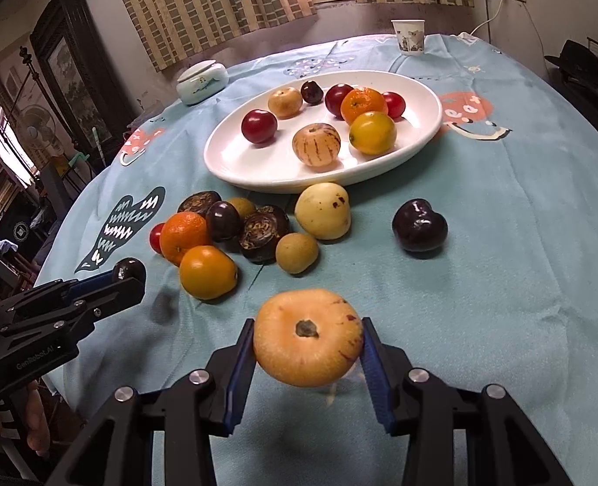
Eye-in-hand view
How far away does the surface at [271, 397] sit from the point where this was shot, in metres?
0.127 metres.
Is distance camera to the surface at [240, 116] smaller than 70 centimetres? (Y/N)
Y.
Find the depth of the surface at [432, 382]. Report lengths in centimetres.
6.7 centimetres.
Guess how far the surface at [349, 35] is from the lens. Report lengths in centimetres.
91.2 centimetres.
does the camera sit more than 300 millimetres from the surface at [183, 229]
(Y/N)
N.
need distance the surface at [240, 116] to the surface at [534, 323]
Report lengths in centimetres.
37.3 centimetres.
